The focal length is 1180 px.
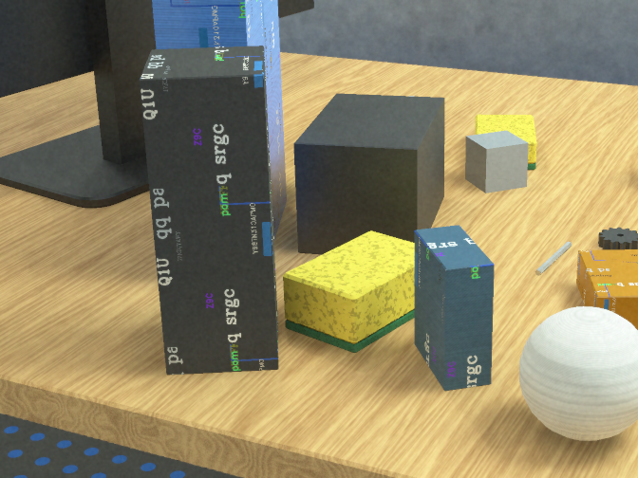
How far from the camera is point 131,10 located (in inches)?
42.10

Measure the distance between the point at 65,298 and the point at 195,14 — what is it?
22.6 cm

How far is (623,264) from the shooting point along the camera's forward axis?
2.673ft

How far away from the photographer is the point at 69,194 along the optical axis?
1030 millimetres

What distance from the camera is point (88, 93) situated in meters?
1.372

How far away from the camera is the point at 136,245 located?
945 mm

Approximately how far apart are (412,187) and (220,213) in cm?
21.4

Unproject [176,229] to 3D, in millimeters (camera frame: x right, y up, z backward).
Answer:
(-85, 5, -708)

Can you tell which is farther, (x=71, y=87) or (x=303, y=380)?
(x=71, y=87)

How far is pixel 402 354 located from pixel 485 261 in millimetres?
102

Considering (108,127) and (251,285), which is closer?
(251,285)

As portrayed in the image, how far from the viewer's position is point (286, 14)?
4.207ft

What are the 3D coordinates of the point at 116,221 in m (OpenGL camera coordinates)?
(-0.169, 0.015, -0.994)

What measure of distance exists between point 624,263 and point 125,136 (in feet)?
1.617

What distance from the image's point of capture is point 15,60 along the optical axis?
1.013m

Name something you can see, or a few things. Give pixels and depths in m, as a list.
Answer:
- monitor [44,52]: 1.035 m
- box [212,208]: 0.704 m
- sponge [352,292]: 0.754 m

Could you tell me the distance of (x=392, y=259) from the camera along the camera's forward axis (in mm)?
800

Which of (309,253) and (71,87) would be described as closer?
(309,253)
